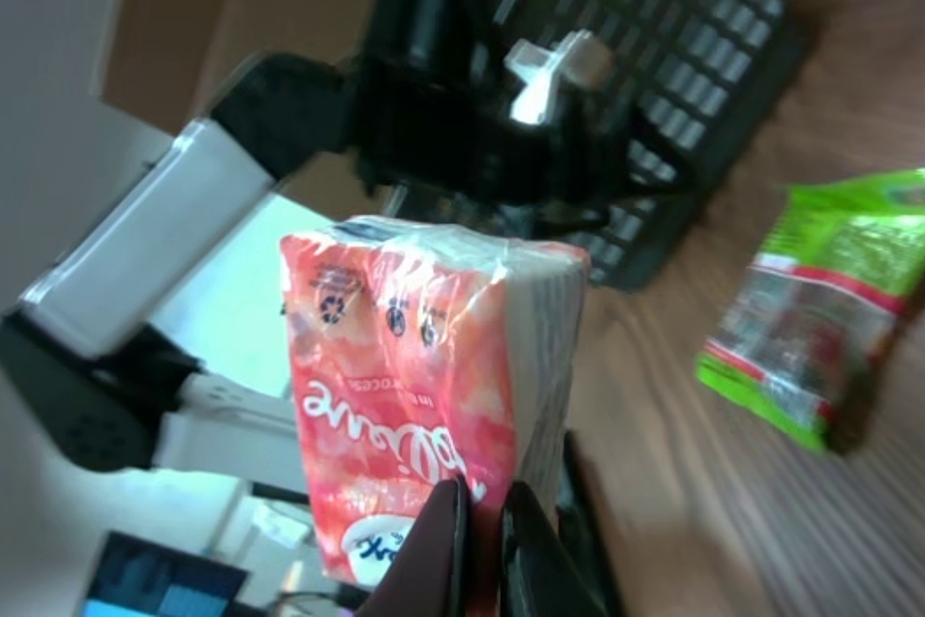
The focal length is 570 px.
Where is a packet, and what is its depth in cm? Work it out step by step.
Position in the image: (857, 238)
Edges: (751, 409), (895, 173)
Size in the image = sqrt((895 - 751)**2 + (409 - 173)**2) = 276 px
Physical size ~ 17.1 cm
Distance from the camera = focal length * physical size / size in the image = 570 * 17.1 / 276 = 35.3 cm
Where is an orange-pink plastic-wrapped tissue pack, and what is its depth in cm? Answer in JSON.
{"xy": [434, 309], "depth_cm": 9.1}
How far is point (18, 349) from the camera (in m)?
0.342
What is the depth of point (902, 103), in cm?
40.2
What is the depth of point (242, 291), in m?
2.522
